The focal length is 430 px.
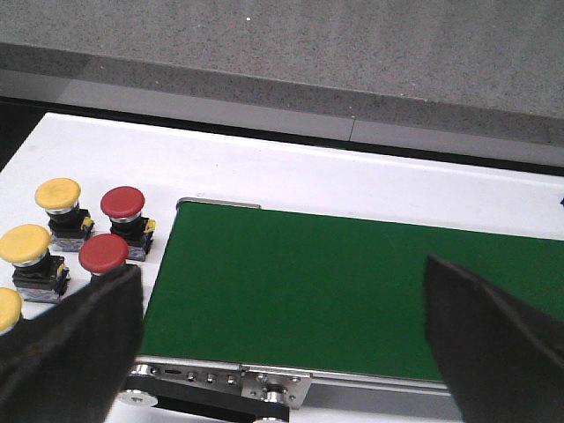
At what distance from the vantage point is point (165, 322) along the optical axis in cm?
32.6

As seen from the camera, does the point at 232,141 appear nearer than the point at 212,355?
No

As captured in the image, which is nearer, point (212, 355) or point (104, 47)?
point (212, 355)

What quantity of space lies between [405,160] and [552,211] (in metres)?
0.188

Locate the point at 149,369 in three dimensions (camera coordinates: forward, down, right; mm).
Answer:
(302, 123, -93)

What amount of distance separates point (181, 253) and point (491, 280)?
0.890 ft

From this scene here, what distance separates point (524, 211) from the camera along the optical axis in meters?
0.544

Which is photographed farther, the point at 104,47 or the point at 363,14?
the point at 363,14

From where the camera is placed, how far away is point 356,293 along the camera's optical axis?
36.0cm

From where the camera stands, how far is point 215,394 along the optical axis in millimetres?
307

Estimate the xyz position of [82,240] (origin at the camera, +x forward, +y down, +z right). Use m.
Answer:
(0.427, 0.047, -0.197)

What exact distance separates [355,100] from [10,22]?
450 millimetres

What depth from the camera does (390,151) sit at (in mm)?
602

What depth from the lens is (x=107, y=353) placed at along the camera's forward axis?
3.49 inches

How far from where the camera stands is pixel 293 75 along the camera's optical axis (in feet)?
1.758

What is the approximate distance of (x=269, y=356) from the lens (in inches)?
12.40

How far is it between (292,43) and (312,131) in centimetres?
12.3

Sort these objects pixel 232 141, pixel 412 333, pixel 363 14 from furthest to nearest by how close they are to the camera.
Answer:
pixel 363 14 → pixel 232 141 → pixel 412 333

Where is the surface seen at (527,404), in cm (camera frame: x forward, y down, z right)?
(7.3, 3.6, 4.1)

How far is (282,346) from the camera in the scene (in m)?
0.321

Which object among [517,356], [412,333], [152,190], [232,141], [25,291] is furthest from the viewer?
[232,141]

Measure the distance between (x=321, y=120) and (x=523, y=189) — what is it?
0.280 metres

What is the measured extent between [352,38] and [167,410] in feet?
1.693
